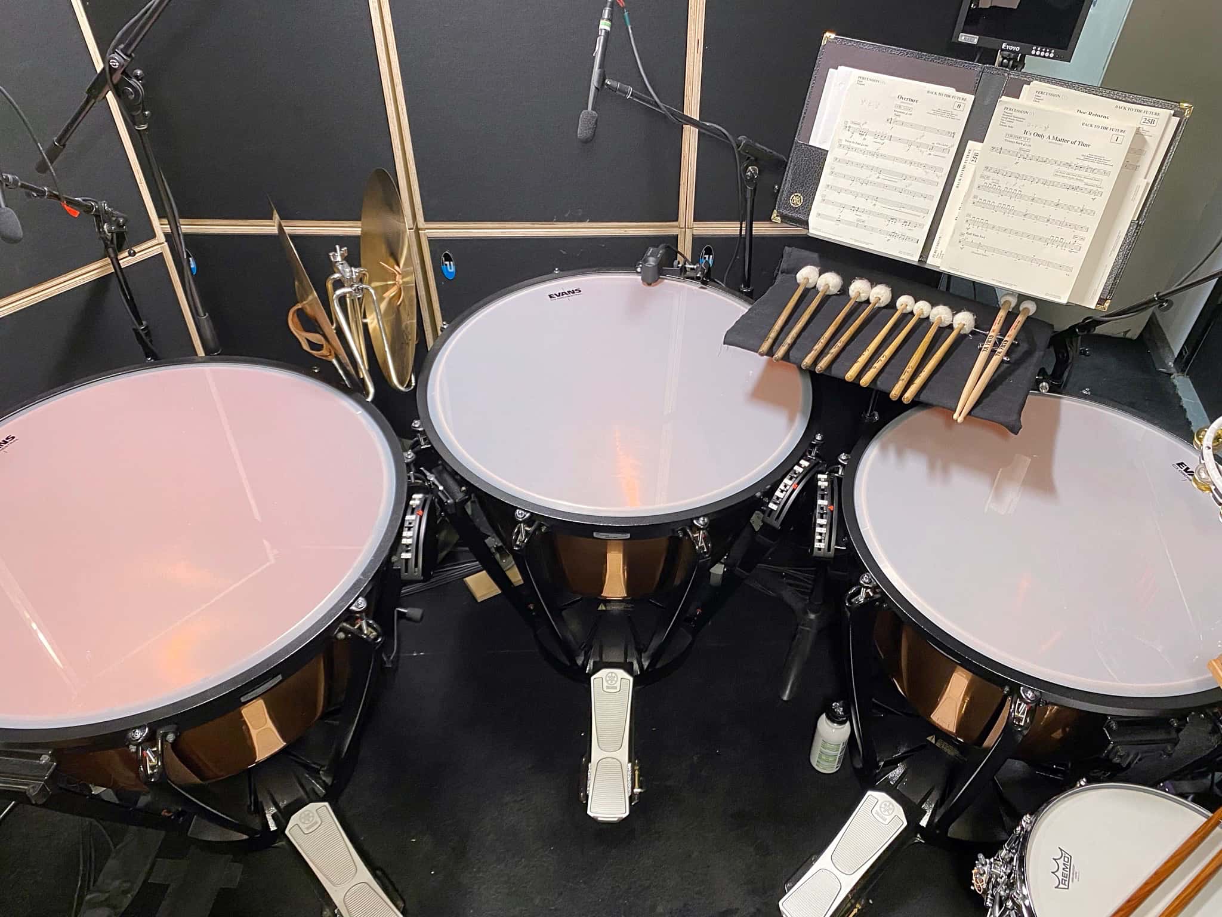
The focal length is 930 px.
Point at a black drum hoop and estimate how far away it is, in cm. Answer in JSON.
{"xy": [577, 517], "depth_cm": 146.8}
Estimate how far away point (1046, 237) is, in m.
1.634
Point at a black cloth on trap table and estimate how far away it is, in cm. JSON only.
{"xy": [950, 368], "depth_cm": 167.1}
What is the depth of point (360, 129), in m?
2.155
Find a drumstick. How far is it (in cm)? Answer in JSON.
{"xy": [985, 348], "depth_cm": 166.2}
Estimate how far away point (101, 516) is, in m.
1.524
